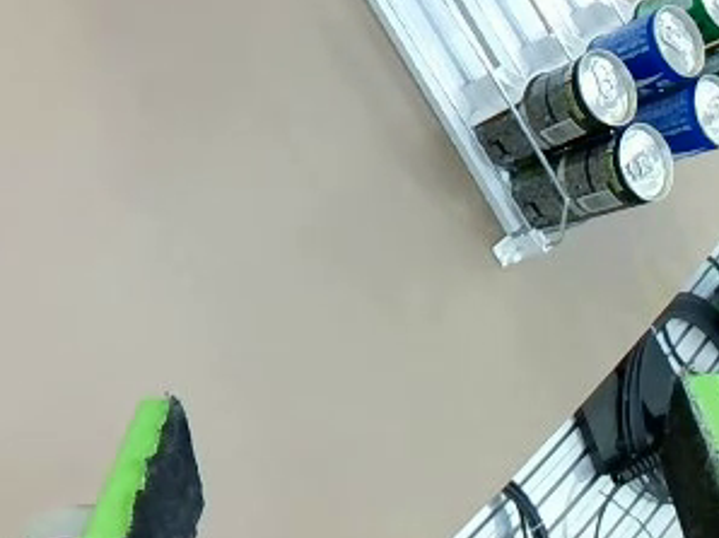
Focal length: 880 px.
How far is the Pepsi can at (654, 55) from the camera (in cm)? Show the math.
Physical size ≈ 5.5 cm
Edge pixels: (634, 18), (672, 88)
Apparent size = √((672 − 634)² + (88 − 18)²) = 80 px
Depth = focal length × physical size / apparent size = 880 × 5.5 / 80 = 60.5 cm
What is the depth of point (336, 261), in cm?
56.0
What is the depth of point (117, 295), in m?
0.483
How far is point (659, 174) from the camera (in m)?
0.555
